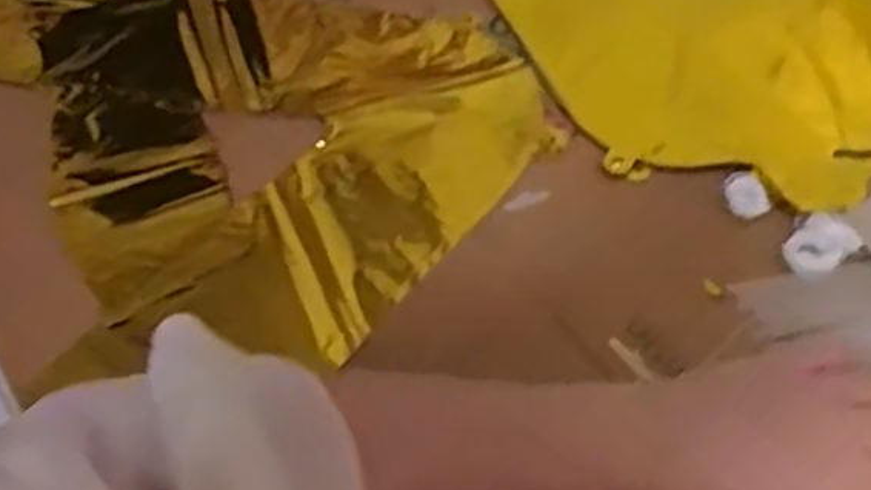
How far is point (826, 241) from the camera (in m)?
0.542
